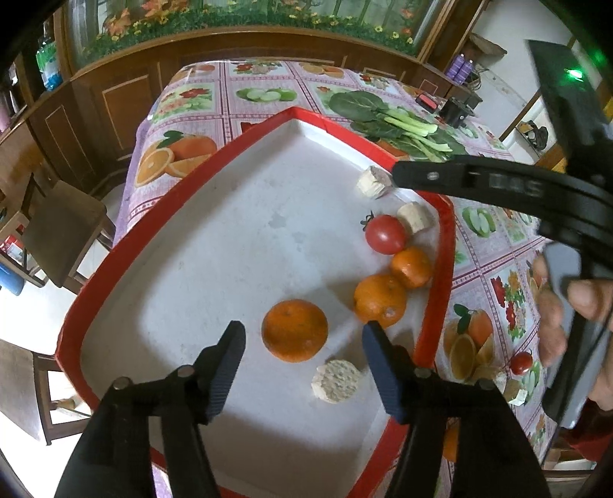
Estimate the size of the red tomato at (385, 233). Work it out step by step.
Physical size ≈ 3.0 cm
Endpoints: (384, 214), (387, 254)
Size in pixels = √((387 - 384)² + (254 - 214)²) = 40 px
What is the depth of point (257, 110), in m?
0.24
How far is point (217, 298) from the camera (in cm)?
13.9
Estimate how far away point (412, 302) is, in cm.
17.4
